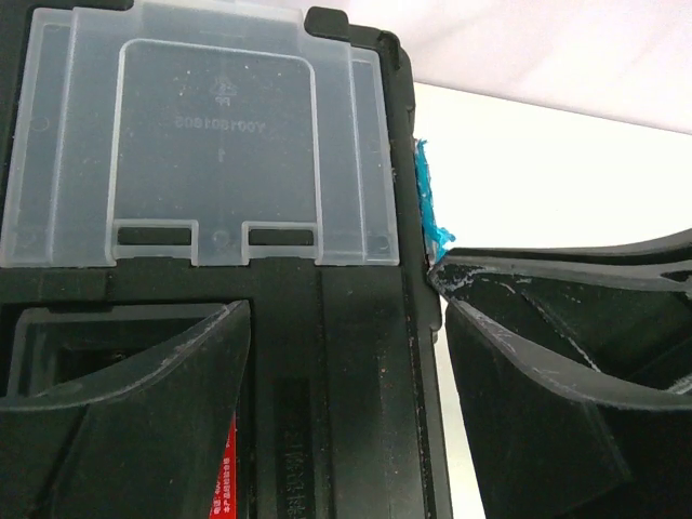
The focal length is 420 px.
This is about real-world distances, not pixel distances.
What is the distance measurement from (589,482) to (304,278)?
12.3 cm

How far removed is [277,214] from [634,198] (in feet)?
1.57

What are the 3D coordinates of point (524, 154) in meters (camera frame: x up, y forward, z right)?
(0.111, 0.465, 0.189)

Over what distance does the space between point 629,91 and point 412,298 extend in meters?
0.45

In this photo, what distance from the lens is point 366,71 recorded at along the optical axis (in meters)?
0.21

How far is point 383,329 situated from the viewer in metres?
0.18

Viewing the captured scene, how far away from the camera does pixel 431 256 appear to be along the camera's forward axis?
0.19 m

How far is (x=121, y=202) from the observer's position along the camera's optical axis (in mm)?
160

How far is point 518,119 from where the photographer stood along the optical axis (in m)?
0.48

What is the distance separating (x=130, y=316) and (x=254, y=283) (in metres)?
0.04

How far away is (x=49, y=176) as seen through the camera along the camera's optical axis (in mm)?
155

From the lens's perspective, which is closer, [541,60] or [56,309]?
[56,309]

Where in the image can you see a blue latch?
(429, 200)

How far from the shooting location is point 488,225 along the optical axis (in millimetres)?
425

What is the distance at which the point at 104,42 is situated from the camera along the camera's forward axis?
6.89 inches

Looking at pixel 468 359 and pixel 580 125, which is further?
pixel 580 125

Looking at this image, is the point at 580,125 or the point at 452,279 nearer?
the point at 452,279

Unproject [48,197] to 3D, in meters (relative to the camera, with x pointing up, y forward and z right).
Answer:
(0.021, 0.153, -0.109)
